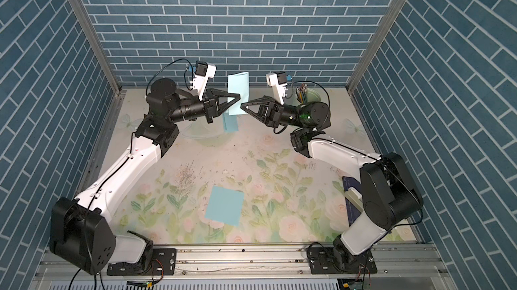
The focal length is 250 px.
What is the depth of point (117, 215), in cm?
84.4
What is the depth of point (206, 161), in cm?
97.6
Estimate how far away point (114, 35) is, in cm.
104.1
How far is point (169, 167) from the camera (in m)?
0.957
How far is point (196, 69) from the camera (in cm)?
58.4
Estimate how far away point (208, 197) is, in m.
0.885
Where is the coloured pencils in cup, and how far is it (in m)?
(301, 91), 0.981 m
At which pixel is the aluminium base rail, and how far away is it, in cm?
(428, 261), 77.0 cm
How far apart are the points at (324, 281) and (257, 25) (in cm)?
91.0
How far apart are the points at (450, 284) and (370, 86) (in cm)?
74.3
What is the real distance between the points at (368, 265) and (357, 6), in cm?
90.0
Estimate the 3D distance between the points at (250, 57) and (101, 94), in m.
0.710
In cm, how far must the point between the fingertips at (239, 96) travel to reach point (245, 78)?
5.2
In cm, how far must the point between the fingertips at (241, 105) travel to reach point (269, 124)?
9.0
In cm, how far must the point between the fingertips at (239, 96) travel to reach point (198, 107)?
11.4
